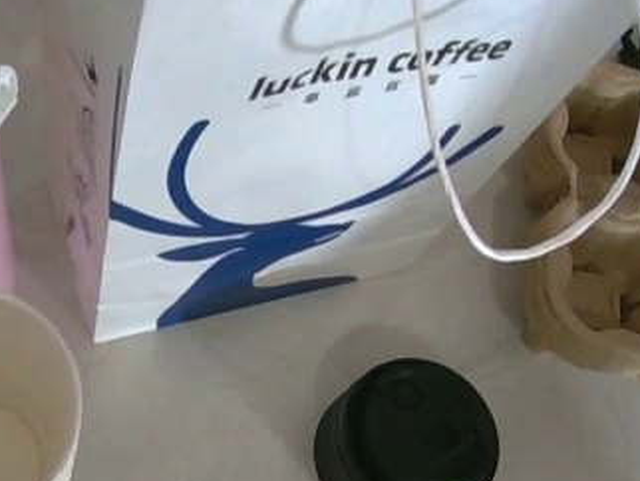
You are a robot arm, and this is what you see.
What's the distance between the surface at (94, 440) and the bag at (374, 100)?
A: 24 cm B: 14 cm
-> A
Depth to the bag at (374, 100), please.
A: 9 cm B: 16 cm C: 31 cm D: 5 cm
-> C
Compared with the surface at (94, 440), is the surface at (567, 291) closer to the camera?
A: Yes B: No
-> B
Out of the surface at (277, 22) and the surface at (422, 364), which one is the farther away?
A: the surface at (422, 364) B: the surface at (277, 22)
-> A
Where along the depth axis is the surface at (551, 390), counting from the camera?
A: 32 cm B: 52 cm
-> B
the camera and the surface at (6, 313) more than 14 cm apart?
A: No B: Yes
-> B
